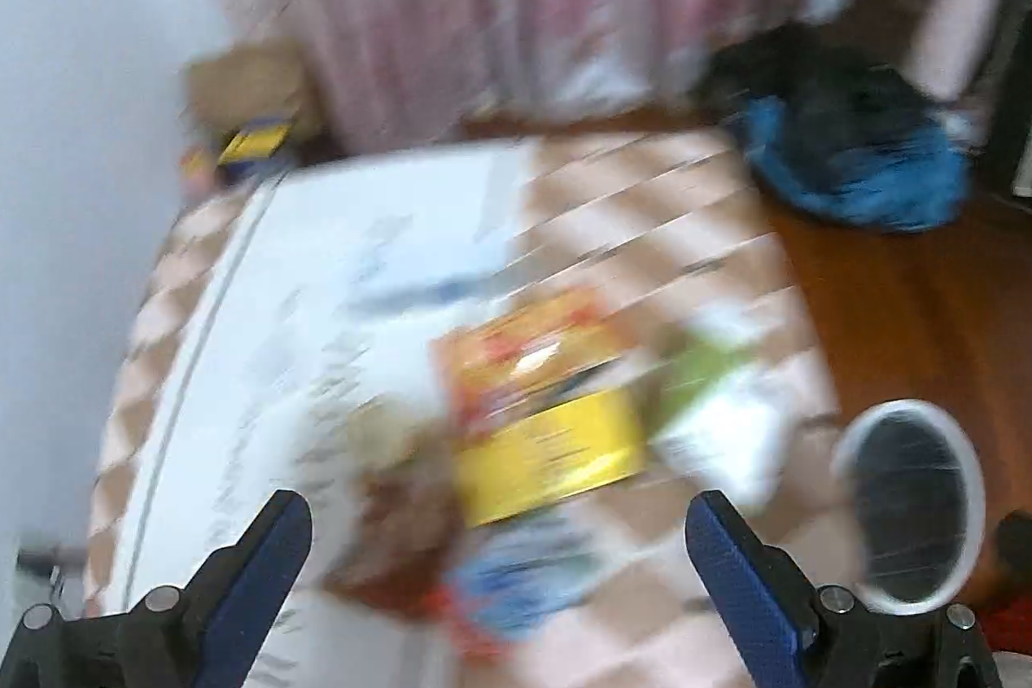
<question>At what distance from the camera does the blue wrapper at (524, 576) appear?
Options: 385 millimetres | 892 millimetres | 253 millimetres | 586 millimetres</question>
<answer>253 millimetres</answer>
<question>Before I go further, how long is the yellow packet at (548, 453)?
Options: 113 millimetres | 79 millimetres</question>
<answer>113 millimetres</answer>
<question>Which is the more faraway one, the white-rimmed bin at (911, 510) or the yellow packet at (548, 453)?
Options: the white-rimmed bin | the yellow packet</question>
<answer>the white-rimmed bin</answer>
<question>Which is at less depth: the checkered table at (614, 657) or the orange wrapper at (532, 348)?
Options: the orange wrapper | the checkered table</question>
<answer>the checkered table</answer>
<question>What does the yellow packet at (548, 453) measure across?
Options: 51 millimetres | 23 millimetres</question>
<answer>51 millimetres</answer>
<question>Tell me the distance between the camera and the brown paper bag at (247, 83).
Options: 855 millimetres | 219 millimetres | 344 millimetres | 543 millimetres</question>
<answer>855 millimetres</answer>
